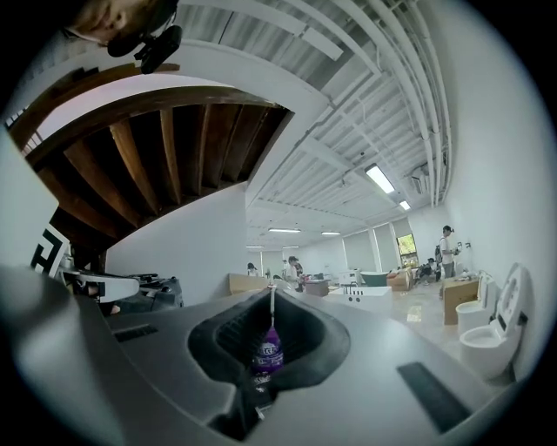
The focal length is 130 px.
Query: Find which of the spot at (319, 154) and the spot at (237, 226) lies farther from the camera. Tell me briefly.
Result: The spot at (237, 226), by depth.
Query: Quick one: depth of the spot at (295, 118)? Tell me briefly.
Result: 0.95 m from the camera.
Query: Distance from the spot at (237, 226) to the spot at (204, 260)? Tell me briefly.
Result: Best guess: 0.62 m.
Query: From the camera, how far is the spot at (388, 260)? Tell me briefly.
Result: 3.85 m.
Query: How far do you reckon the spot at (388, 260) is from the spot at (295, 118)? Tell me briefly.
Result: Around 5.37 m.
Query: depth from camera for the spot at (214, 239)
Tell me briefly.
Result: 1.56 m or so.
Query: what is distance of the spot at (204, 260) to the camera
Tell me briefly.
Result: It's roughly 1.43 m from the lens.
Query: What is the distance between the spot at (214, 239) and the spot at (199, 282), measured point to point? Tell me briefly.
Result: Close to 0.55 m.
